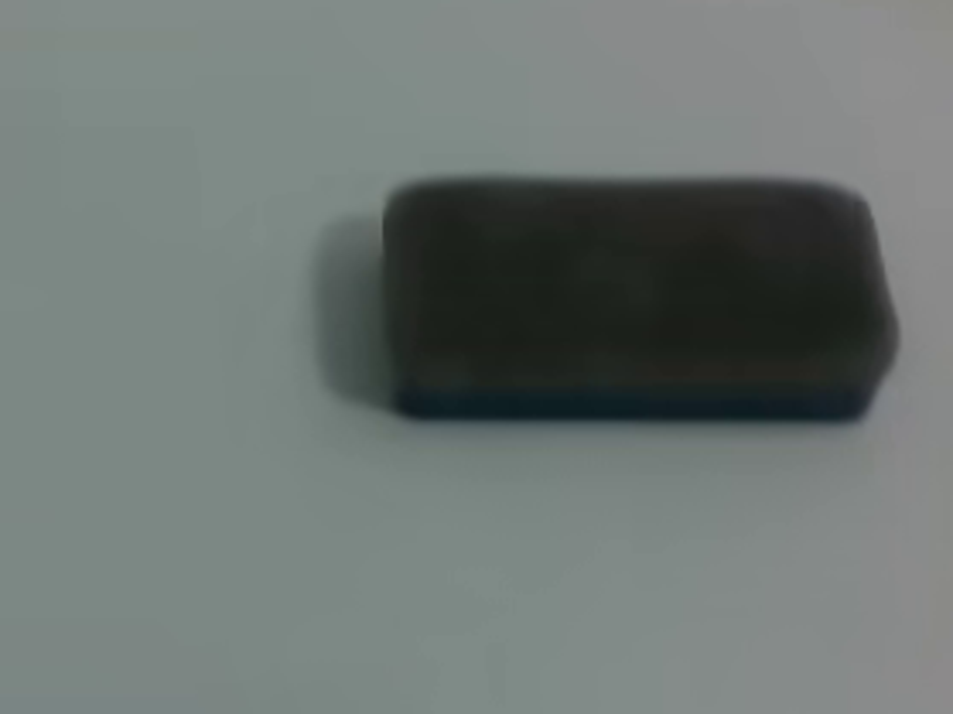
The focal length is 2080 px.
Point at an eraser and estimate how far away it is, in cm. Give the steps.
Position in the image: (643, 298)
Endpoints: (380, 297), (889, 301)
Span in the image = sqrt((889 - 380)^2 + (301 - 297)^2) = 509 px
Actual span ≈ 11.2 cm
Distance from the camera = focal length * actual span / span in the image = 2080 * 11.2 / 509 = 45.8 cm
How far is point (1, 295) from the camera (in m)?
0.50
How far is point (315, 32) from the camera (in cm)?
54.5
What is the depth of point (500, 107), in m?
0.53
